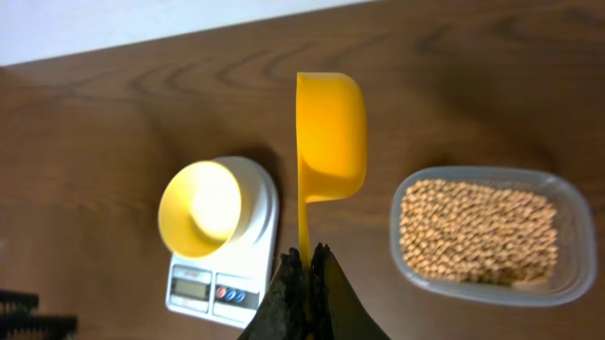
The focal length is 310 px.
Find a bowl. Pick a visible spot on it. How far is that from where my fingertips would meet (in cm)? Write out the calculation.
Where the fingertips would meet: pixel (298, 280), depth ≈ 9.5 cm
Bowl: pixel (570, 281), depth ≈ 25.0 cm
Ahead = object depth − fingertip depth = 25.0 − 9.5 = 15.5 cm
Right of the fingertips ≈ 22.3 cm
Down from the fingertips ≈ 5.9 cm
Total distance = √(ahead² + right² + down²) = √(15.5² + 22.3² + 5.9²) = 27.8 cm
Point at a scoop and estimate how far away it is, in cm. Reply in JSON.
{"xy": [331, 111], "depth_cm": 10.9}
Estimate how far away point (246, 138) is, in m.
0.479
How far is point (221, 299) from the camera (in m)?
0.402
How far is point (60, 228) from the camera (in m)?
0.562
